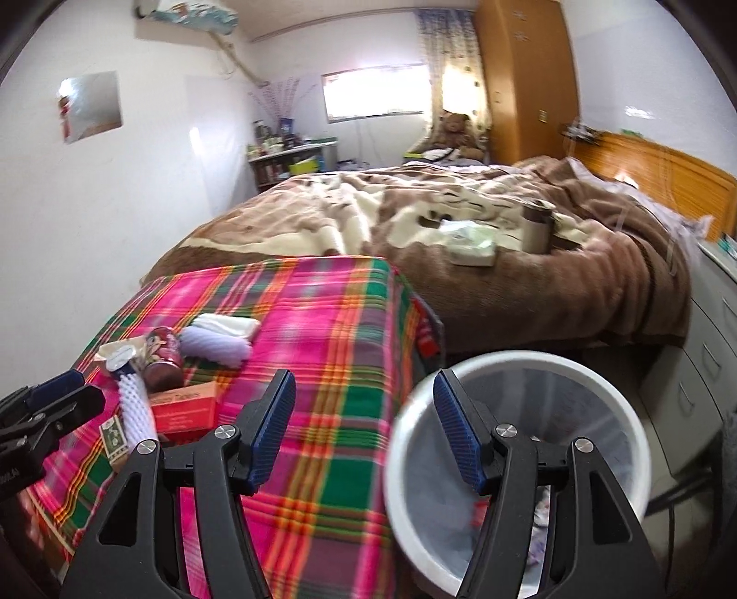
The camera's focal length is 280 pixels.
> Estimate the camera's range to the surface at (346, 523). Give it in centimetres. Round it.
15 cm
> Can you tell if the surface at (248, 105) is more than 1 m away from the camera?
yes
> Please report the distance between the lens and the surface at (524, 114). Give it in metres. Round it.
1.32 m
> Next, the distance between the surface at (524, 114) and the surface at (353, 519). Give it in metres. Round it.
2.13 m
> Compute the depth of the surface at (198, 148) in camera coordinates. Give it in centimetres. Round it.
151 cm
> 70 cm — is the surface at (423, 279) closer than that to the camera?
yes
